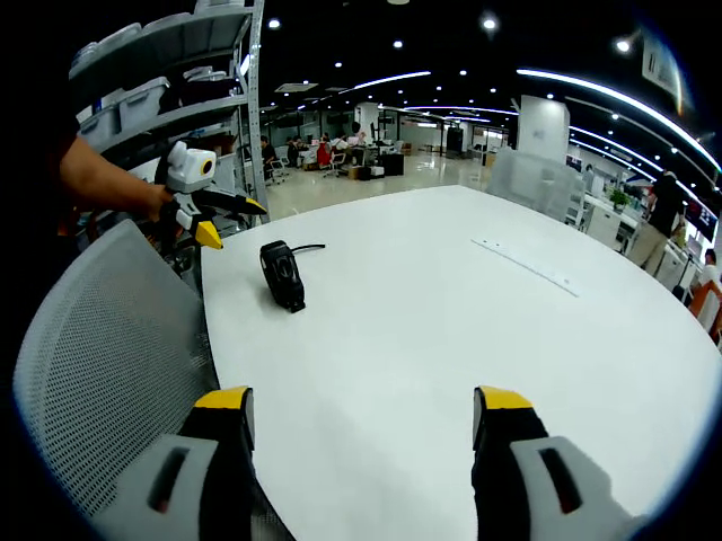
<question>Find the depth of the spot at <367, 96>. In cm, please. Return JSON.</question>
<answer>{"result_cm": 515.8}</answer>
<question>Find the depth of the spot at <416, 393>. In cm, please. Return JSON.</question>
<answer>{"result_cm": 23.0}</answer>
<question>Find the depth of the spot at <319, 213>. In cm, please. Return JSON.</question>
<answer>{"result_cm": 71.0}</answer>
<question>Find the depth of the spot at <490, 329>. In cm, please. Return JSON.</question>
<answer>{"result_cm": 30.1}</answer>
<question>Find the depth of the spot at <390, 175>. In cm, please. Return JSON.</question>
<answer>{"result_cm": 464.9}</answer>
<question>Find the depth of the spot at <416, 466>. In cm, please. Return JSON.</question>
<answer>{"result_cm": 16.2}</answer>
